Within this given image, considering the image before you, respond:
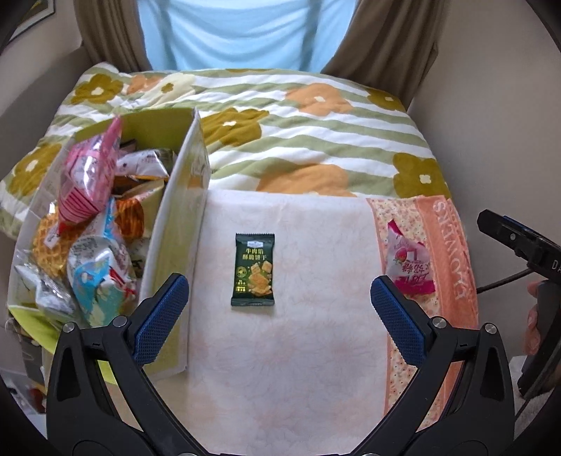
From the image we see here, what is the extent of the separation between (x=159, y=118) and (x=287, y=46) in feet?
3.959

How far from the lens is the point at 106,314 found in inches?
4.99

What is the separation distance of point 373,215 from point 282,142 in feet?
1.370

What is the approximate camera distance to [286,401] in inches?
7.12

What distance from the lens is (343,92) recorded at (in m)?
0.869

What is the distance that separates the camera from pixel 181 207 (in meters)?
0.197

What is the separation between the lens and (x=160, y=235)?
15.1cm

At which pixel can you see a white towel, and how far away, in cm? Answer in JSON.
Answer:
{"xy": [281, 351], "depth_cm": 21.5}

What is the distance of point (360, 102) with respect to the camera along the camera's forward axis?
0.848 meters

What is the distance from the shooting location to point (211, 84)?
0.833 m

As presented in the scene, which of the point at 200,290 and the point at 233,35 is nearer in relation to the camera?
the point at 200,290

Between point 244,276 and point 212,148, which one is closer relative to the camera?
point 244,276

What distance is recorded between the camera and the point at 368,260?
285mm

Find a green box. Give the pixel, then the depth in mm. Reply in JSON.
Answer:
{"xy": [175, 225], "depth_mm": 185}

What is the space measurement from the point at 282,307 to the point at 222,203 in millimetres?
169

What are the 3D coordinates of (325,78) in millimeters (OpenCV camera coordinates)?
(228, -683, 907)

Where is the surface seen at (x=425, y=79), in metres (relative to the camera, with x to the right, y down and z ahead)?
(0.814, -0.760, 0.820)

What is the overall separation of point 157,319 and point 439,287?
37.2cm

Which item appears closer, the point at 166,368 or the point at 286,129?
the point at 166,368

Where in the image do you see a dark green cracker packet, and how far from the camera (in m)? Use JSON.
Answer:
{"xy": [253, 270], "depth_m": 0.256}
